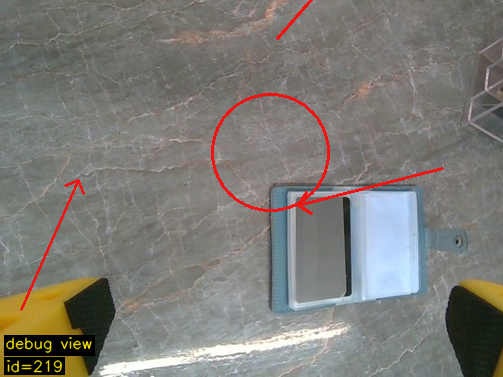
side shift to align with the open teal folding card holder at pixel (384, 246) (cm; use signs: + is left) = -10
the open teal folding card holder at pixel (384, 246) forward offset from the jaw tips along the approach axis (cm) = 18
